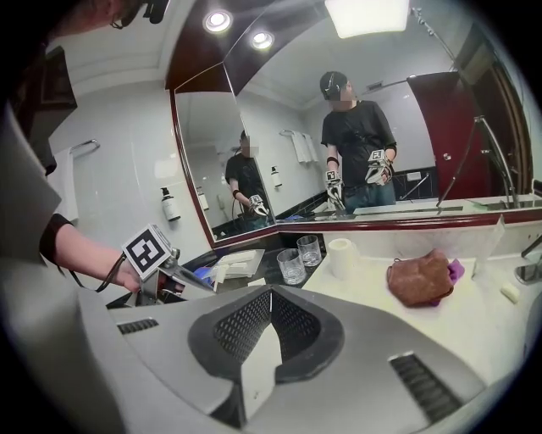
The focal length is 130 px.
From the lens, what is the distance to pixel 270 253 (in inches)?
25.10

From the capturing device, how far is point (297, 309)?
0.07 meters

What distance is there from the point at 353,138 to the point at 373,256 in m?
0.80

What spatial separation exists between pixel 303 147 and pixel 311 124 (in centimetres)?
61.8

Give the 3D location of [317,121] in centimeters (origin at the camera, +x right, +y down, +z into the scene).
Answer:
(62.2, -135.7, 145.4)

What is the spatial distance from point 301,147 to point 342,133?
0.61m

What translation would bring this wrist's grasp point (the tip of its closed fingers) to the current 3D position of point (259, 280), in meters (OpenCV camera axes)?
(-0.038, 0.167, 0.332)

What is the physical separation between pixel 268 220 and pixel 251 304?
0.55 metres

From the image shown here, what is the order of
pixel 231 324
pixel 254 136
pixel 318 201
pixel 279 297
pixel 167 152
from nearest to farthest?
pixel 231 324
pixel 279 297
pixel 167 152
pixel 254 136
pixel 318 201

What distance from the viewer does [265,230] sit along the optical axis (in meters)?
0.63

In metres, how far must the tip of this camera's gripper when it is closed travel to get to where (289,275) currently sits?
0.31

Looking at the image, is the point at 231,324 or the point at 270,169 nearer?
the point at 231,324

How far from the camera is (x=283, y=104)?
123.3 centimetres

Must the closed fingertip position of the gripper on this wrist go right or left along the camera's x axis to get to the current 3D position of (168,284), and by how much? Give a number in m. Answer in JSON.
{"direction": "left", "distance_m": 0.173}

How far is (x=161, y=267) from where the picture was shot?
0.16 m

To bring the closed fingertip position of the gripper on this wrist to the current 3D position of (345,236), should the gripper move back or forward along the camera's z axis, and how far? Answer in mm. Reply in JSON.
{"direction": "forward", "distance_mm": 284}

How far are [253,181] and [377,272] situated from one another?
1.948 feet

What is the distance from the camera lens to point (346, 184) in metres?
0.86

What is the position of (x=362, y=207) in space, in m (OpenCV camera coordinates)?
(0.679, -0.095, 0.835)

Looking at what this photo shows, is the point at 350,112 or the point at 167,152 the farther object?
the point at 350,112

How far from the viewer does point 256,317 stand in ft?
0.26

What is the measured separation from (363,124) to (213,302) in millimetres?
1091

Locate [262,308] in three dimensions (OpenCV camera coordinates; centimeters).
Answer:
(-0.8, 6.7, 8.5)

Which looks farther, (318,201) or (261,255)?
(318,201)

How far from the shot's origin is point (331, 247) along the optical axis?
0.33 meters

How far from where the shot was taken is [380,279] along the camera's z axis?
263mm

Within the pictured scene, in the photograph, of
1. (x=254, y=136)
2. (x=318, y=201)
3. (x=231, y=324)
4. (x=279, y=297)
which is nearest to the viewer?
(x=231, y=324)
